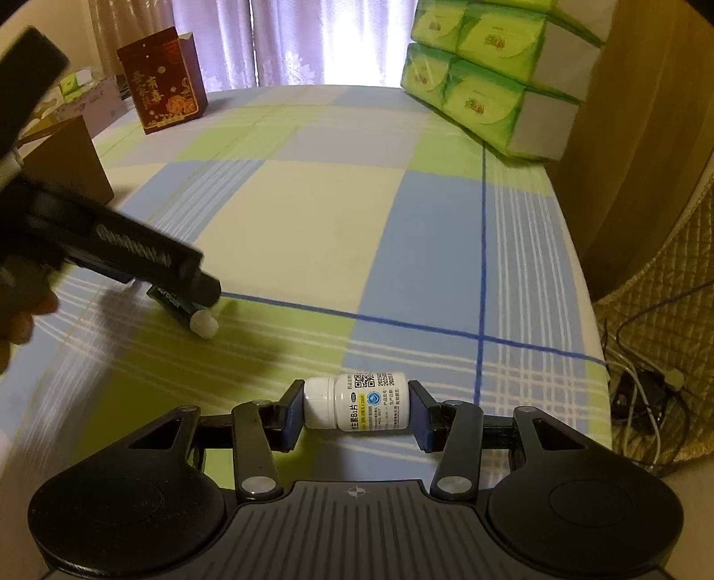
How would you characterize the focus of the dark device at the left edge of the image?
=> Partly blurred
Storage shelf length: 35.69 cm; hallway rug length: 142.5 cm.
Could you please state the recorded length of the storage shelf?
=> 35.69 cm
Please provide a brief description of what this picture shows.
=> A black robotic gripper holds a small white bottle above a table with a checked cloth, with another gripper at the left and green packages stacked at the back.
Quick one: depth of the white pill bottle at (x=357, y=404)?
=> approximately 11.9 centimetres
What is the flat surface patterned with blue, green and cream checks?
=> A table covered with a checked tablecloth
